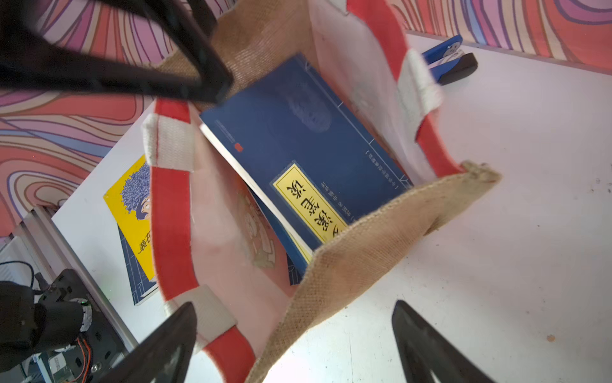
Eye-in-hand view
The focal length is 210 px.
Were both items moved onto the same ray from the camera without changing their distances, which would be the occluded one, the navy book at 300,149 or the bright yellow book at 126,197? The bright yellow book
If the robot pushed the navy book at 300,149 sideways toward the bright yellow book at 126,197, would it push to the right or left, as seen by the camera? Left
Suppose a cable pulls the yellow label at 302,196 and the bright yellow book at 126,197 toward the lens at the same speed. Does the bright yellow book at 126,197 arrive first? No
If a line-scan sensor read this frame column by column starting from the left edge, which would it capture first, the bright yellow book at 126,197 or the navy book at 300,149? The bright yellow book
